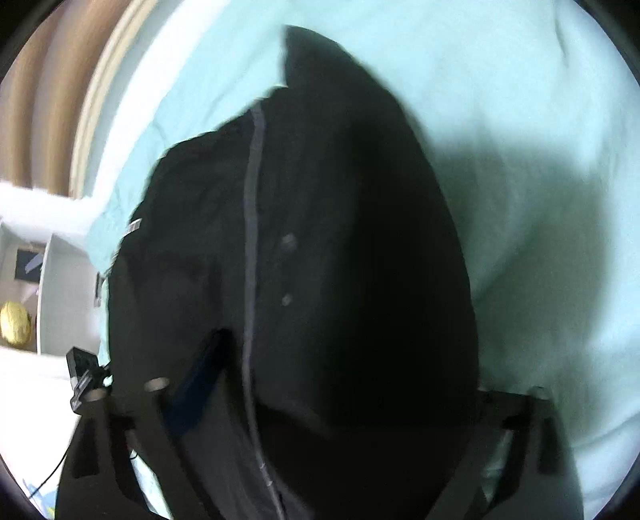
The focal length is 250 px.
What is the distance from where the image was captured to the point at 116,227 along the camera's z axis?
524 mm

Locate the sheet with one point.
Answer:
(520, 100)

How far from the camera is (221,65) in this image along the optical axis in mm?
206

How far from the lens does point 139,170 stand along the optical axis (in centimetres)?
36.7

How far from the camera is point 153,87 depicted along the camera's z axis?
0.355m
